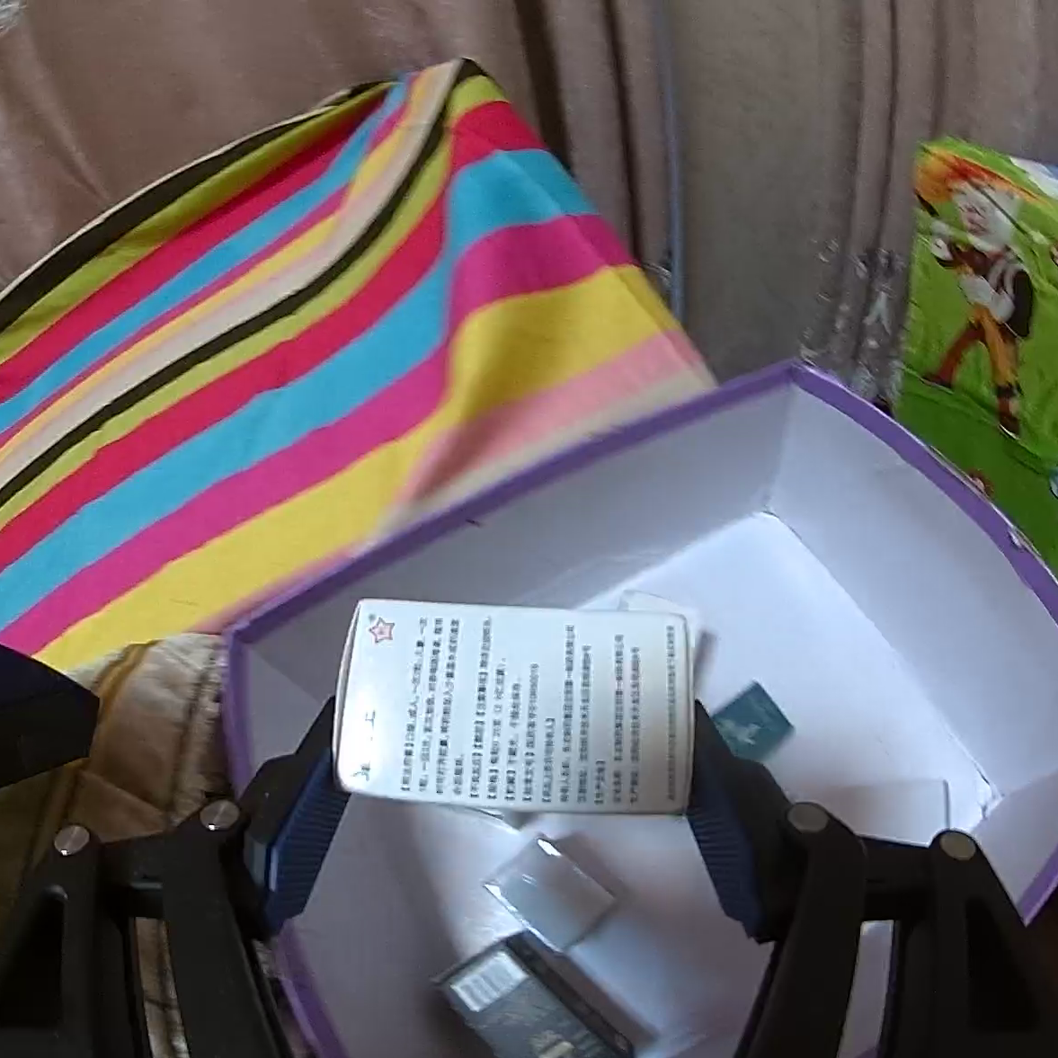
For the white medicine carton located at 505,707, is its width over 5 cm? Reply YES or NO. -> NO
